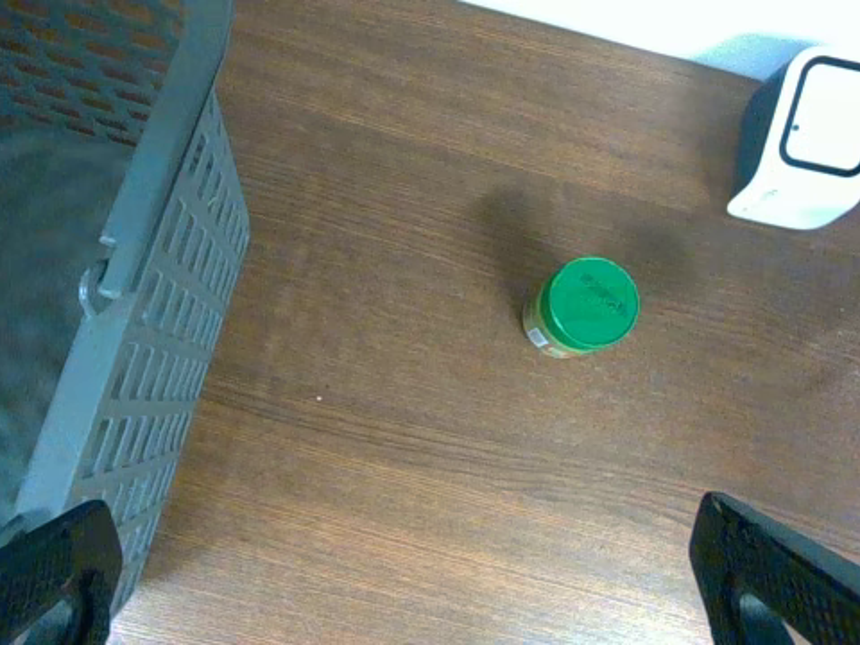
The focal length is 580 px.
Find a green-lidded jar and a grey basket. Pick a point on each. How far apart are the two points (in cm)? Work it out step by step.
Green-lidded jar: at (581, 312), depth ≈ 42.0 cm
Grey basket: at (43, 217), depth ≈ 48.4 cm
Gap in the image plane ≈ 43.8 cm
Depth gap = 48.4 − 42.0 = 6.4 cm
Straight-line distance = √(gap in the image plane² + depth gap²) = √(43.8² + 6.4²) = 44.3 cm
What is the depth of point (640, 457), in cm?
48.9
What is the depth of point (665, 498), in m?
0.484
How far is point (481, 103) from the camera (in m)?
0.536
